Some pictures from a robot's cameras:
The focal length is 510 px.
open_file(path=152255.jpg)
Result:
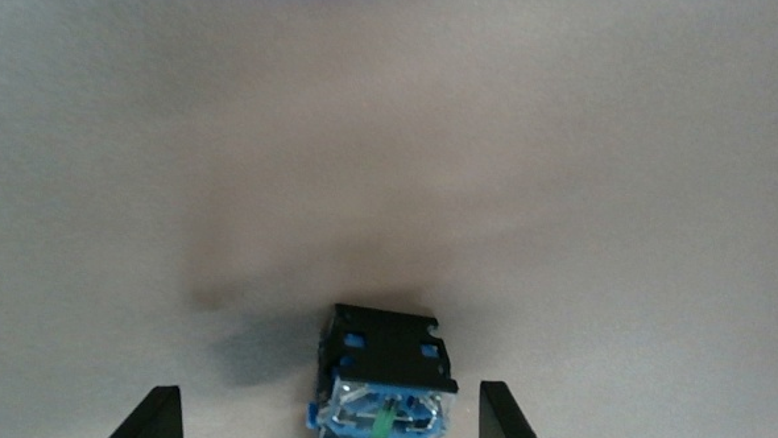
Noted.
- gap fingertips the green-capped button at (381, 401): 3 cm
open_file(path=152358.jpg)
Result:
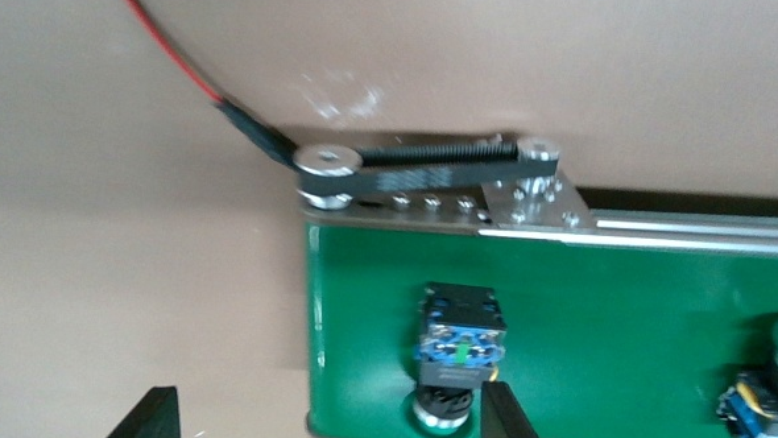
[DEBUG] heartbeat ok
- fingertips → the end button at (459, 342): 8 cm
